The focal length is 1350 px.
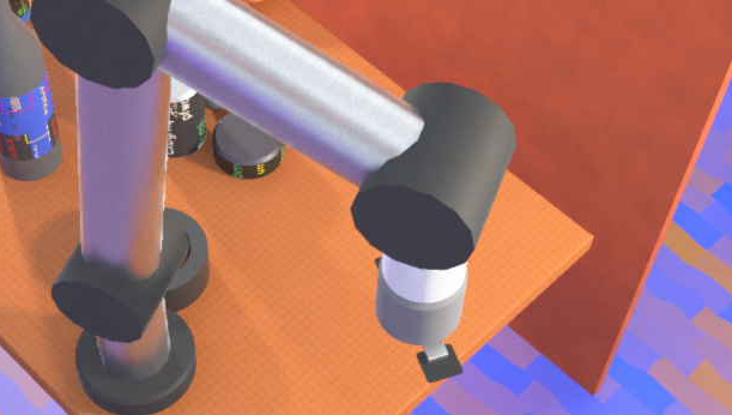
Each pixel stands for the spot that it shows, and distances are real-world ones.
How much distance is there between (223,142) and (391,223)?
25.22 inches

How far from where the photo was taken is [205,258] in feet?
4.860

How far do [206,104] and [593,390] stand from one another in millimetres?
867

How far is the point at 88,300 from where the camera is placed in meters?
1.257

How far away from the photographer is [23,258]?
1.525 meters

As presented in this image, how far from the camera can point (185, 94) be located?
5.036 feet

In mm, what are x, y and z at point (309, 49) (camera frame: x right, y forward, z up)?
(-40, 974, 113)

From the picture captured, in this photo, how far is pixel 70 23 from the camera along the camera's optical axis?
0.939m

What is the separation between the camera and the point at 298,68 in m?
0.959

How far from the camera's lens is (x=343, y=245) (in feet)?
5.117

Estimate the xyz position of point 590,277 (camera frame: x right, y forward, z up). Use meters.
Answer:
(0.328, 1.982, -0.103)

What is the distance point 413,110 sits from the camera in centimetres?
99.0

